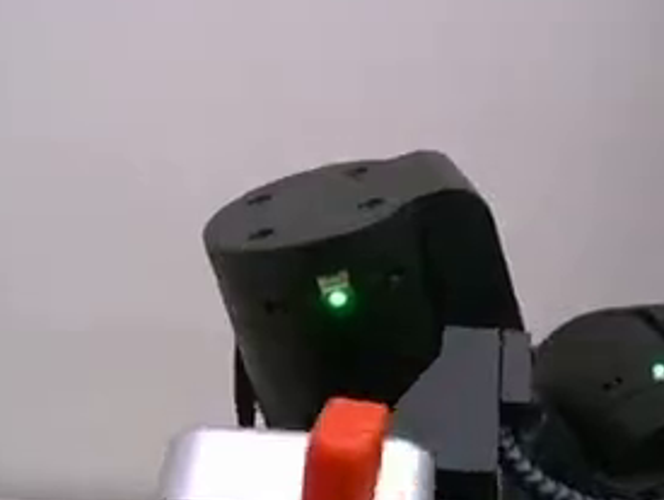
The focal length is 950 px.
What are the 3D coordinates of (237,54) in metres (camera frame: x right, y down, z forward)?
(-0.081, -0.170, 0.831)

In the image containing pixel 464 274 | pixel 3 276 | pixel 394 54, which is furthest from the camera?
pixel 3 276

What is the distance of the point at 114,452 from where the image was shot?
38.65 inches

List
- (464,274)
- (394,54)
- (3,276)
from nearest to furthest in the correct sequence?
(464,274) < (394,54) < (3,276)

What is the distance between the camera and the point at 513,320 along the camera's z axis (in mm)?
244

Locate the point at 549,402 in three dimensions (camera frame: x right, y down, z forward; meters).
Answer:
(0.064, 0.044, 0.272)

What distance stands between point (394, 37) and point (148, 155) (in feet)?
0.81

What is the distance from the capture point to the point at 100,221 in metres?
0.89

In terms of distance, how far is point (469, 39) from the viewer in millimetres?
815

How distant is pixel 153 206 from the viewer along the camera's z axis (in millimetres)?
885

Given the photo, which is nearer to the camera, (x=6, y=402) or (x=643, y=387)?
(x=643, y=387)

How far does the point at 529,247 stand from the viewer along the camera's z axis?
878mm

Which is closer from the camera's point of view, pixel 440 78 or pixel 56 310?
pixel 440 78

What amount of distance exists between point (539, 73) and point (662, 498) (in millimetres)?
636

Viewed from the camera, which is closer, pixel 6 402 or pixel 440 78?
pixel 440 78

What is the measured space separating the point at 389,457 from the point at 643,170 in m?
0.77

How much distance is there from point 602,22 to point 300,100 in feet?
0.89

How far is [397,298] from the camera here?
0.23 metres

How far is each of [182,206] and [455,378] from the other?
680 millimetres

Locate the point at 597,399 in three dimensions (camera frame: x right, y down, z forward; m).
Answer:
(0.074, 0.042, 0.258)

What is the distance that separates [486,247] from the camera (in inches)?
9.25

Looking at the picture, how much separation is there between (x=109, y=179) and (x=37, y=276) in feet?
0.41

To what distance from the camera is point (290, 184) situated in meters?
0.27
